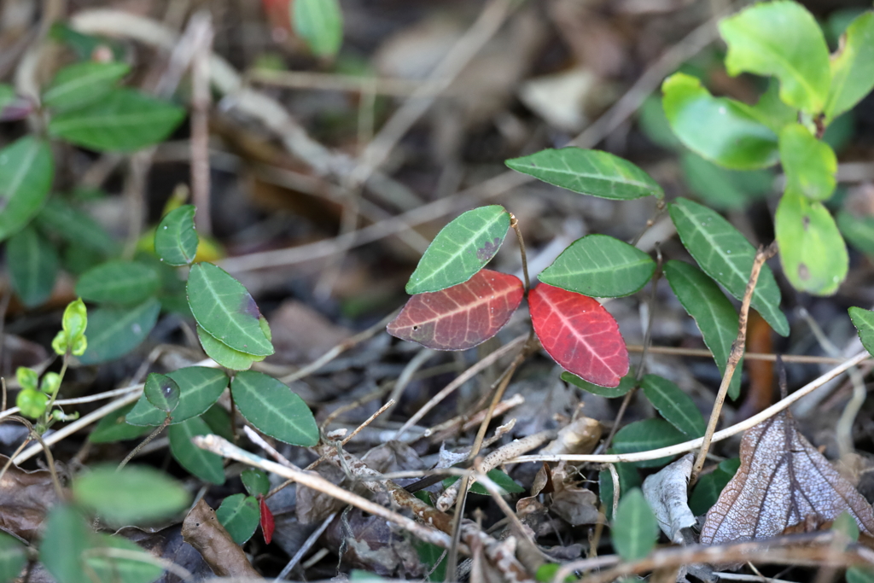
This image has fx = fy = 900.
> Tell me the distance between the camera and the pale dry stick at column 321, row 486. Use m.
0.229 m.
> How far from the camera would you say the green leaf at column 587, row 172 is? Use m.
0.257 m.
> Guess how far the red leaf at column 459, row 313 is from the lens. Use m.
0.250 m.
> Point column 545, row 452 is how far from the camera? Use m.
0.265 m.
> Depth to point column 277, row 414, please. Use m.
0.248 m.
> Tell me if point column 696, row 225 is nearer to the camera than 0.1 m.
No.
> If I'm looking through this camera, how far away is point column 757, row 43? Use m.
0.267 m.
